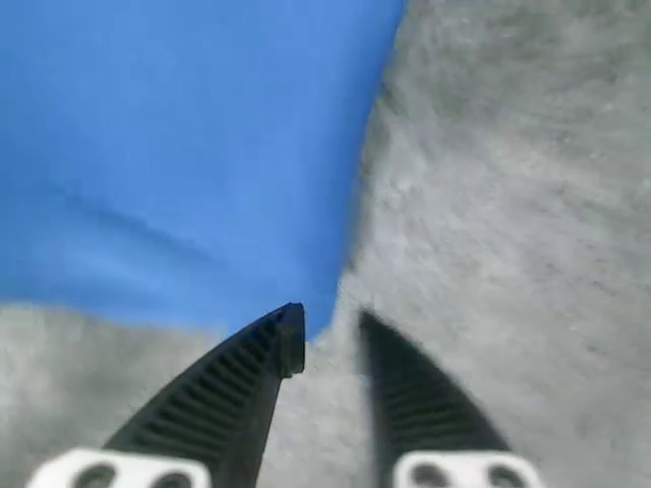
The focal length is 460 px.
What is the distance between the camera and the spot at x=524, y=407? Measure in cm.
23.0
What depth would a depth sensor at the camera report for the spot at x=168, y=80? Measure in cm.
17.4
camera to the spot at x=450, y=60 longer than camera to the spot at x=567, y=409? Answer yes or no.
no
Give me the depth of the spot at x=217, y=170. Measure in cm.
18.8
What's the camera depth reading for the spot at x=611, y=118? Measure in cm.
17.7
